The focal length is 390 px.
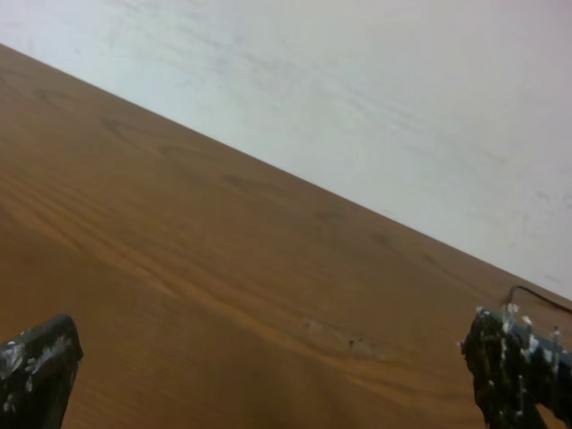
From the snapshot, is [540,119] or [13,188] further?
[540,119]

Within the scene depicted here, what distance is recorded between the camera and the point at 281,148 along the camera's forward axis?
61.9 cm

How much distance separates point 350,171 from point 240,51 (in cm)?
24.6

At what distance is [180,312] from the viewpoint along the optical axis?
31.2 cm

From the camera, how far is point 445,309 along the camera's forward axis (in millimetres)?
464

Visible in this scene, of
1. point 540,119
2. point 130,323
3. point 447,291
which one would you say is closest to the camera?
point 130,323

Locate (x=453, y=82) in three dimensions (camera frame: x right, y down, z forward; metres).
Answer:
(0.225, -0.178, 0.532)

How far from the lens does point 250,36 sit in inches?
21.88

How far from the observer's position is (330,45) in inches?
21.29

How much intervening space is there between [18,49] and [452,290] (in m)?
0.79

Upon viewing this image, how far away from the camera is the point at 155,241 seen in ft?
1.22

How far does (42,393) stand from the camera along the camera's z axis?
3.16 inches

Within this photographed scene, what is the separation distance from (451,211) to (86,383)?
54.4cm

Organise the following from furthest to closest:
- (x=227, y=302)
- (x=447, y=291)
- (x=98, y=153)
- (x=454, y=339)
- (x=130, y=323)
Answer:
(x=447, y=291), (x=98, y=153), (x=454, y=339), (x=227, y=302), (x=130, y=323)

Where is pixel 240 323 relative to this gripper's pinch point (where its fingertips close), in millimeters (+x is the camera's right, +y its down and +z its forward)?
(-34, 58, 232)

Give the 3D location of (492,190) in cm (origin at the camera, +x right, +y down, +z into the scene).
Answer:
(30.3, -3.6, 58.3)

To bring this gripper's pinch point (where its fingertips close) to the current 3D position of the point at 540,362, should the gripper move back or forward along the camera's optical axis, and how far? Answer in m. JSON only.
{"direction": "back", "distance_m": 0.022}

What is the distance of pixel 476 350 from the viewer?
0.293 ft

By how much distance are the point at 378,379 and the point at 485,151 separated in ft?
1.26

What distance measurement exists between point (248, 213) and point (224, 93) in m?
0.23

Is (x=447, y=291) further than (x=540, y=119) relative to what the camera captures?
No

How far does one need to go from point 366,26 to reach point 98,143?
0.39 m

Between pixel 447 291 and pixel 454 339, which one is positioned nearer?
pixel 454 339

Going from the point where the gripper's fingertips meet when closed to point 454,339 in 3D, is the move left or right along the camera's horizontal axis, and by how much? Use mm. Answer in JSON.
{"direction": "right", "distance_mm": 186}

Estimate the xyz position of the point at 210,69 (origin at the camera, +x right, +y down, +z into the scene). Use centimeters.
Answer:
(-11.7, -22.3, 58.8)

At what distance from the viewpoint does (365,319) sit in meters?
0.39

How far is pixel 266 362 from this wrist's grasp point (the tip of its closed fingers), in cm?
22.5
